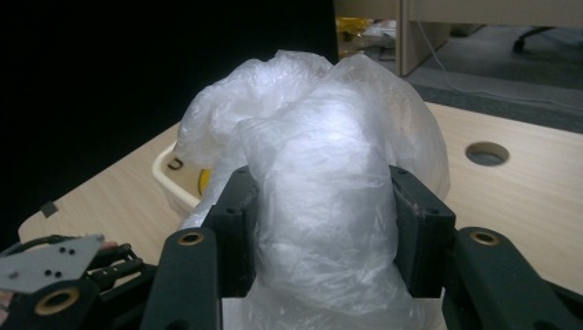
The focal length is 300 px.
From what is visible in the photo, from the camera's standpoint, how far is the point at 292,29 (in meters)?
1.418

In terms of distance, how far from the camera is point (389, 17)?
1.697m

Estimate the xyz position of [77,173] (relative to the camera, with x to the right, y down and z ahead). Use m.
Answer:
(-0.699, 0.030, 0.973)

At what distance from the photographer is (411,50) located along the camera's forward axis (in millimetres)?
1753

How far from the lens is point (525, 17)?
1.308 m

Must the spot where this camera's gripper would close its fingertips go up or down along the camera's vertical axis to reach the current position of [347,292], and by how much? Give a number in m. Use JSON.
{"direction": "down", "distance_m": 0.027}

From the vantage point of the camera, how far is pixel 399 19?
5.303ft

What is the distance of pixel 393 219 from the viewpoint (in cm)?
8.7

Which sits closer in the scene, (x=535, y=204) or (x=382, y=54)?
(x=535, y=204)

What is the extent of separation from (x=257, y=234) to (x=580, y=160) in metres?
0.445

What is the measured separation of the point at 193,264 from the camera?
6.0cm

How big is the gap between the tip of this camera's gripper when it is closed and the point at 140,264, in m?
0.299

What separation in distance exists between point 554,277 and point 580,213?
0.282ft

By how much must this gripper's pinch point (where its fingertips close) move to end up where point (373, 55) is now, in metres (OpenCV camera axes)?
(0.574, -0.781, 2.000)

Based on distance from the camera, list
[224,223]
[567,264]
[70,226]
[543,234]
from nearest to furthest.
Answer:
1. [224,223]
2. [567,264]
3. [543,234]
4. [70,226]

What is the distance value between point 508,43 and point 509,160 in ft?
6.552

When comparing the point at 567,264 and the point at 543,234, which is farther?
the point at 543,234

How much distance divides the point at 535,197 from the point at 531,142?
3.91 inches

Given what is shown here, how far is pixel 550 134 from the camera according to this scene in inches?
15.47

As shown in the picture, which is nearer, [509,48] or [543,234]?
[543,234]

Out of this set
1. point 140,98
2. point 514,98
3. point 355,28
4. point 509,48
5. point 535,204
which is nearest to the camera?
point 535,204

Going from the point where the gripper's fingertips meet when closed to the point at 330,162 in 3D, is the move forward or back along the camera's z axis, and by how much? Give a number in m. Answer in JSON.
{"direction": "back", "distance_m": 0.025}

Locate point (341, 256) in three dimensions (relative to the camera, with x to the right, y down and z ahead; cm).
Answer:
(1.4, 2.5, 8.1)

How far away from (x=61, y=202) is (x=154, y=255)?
277mm

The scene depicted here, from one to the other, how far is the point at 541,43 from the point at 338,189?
2.378 metres

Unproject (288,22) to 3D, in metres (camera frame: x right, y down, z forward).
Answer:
(-0.014, -0.669, 1.402)

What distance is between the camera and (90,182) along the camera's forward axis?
1.847 ft
